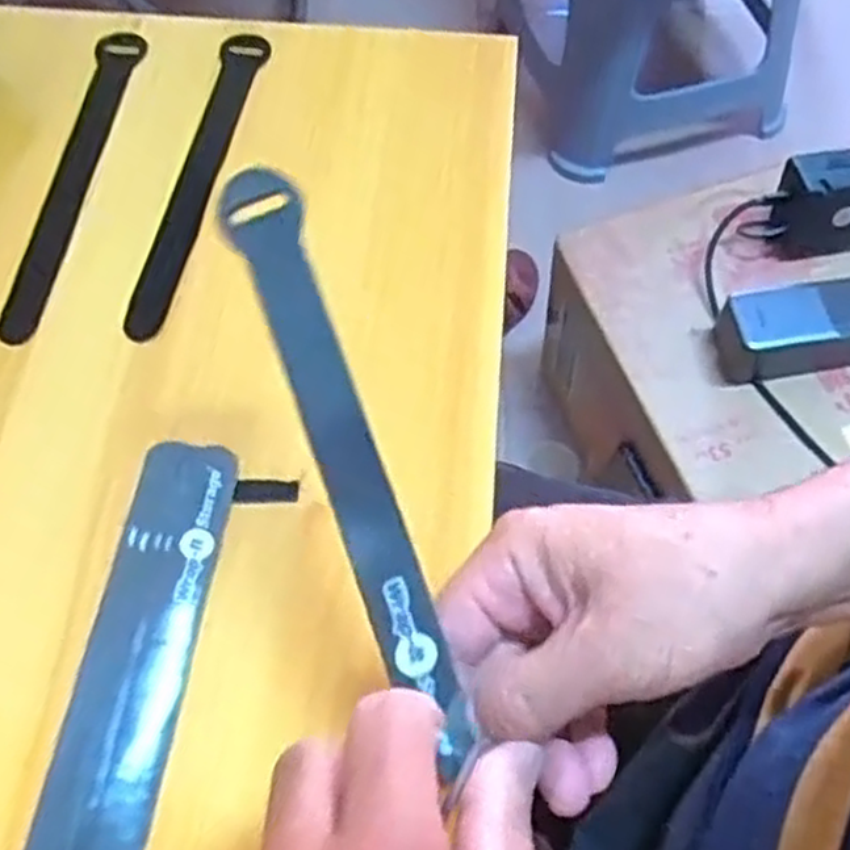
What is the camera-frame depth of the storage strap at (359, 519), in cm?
30.5
